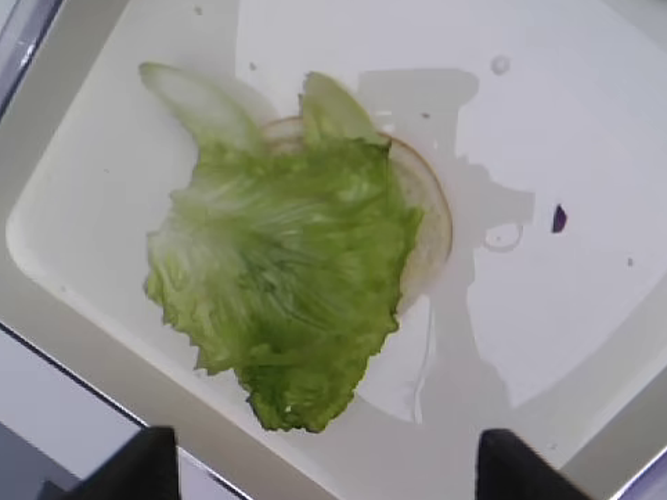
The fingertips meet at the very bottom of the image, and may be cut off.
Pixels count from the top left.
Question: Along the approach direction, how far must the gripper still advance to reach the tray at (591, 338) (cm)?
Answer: About 12.9 cm

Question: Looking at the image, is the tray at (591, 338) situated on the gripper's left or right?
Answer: Right

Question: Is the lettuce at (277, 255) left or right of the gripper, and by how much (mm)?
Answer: Left 16 mm

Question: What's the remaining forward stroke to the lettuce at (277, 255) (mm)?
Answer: About 111 mm

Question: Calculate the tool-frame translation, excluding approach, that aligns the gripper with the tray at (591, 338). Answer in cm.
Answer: Right 9.9 cm and down 3.4 cm

